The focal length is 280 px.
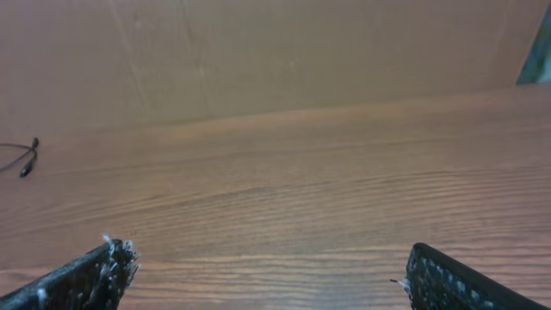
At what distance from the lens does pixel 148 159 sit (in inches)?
21.41

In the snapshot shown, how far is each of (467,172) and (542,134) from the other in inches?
6.88

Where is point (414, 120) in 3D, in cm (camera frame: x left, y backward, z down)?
(-27.4, -53.8, -6.5)

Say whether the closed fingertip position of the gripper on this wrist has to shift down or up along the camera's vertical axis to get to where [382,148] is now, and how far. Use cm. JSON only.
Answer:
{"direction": "up", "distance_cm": 4.4}

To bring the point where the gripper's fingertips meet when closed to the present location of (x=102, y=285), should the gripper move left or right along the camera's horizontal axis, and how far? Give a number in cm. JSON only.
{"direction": "left", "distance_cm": 4.7}

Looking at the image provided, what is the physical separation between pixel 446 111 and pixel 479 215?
28.0 cm

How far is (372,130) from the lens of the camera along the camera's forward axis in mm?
529

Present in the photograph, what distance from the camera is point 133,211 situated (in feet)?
1.397

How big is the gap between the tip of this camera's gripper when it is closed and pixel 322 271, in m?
0.238

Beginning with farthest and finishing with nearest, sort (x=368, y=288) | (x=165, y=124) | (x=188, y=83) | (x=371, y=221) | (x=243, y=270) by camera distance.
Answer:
(x=165, y=124)
(x=188, y=83)
(x=371, y=221)
(x=243, y=270)
(x=368, y=288)

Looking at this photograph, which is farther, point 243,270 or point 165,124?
point 165,124

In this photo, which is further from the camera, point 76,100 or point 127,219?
point 76,100

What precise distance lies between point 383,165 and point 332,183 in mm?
91

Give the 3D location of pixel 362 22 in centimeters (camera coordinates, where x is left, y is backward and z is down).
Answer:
(-17.4, -54.4, -25.7)

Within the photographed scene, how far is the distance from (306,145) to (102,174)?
38.6cm

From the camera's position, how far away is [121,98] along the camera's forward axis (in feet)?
2.079

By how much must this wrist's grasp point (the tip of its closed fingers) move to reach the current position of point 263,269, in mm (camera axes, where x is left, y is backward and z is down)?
(10, -223, 97)

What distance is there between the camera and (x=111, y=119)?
0.663 meters

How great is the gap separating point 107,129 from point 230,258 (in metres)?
0.525

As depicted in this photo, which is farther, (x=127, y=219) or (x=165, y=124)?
(x=165, y=124)

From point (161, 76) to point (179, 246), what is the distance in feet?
1.306

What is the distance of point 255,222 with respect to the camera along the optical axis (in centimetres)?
37.7

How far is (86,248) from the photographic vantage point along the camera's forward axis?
0.375m

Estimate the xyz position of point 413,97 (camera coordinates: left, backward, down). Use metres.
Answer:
(-0.313, -0.620, -0.125)

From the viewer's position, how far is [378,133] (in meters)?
0.518

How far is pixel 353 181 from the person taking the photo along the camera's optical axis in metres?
0.419

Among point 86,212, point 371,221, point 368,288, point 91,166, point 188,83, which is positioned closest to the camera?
point 368,288
